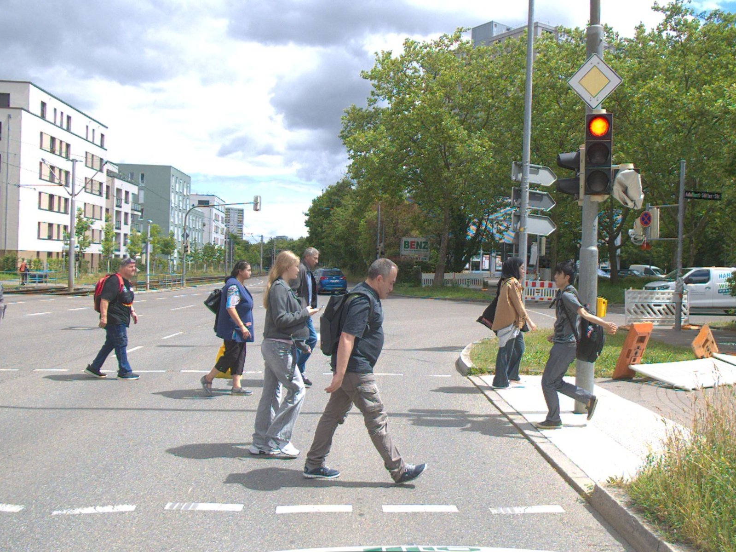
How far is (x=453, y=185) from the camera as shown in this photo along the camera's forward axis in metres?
42.0

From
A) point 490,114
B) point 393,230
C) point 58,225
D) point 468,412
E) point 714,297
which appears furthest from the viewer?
point 58,225

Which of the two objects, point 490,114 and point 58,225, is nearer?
point 490,114

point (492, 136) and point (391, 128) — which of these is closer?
point (492, 136)

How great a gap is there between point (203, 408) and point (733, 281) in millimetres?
16624

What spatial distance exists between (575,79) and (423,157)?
39.4 metres

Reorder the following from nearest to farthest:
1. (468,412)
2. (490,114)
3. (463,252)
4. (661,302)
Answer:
(468,412), (661,302), (490,114), (463,252)

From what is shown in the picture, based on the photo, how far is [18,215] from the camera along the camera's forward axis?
2785 inches

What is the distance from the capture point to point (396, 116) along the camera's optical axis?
150ft

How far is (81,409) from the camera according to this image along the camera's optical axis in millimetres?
8111

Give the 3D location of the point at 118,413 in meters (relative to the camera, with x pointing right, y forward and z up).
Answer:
(-2.63, 7.91, -1.39)

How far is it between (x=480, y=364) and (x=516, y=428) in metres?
3.75

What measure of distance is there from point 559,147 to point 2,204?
5236cm

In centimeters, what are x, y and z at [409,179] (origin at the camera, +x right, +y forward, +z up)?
(268, 4739, 589)

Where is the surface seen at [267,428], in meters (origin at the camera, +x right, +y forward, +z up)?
(-0.83, 6.15, -1.20)

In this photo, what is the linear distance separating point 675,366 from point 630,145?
965 inches

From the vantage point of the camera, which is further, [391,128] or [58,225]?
[58,225]

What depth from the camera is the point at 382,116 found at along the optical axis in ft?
151

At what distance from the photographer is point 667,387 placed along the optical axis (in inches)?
395

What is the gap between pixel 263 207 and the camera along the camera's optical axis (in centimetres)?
5325

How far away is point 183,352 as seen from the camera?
13.3 m

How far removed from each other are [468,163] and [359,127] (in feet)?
23.8

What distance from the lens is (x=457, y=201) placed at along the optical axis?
152ft
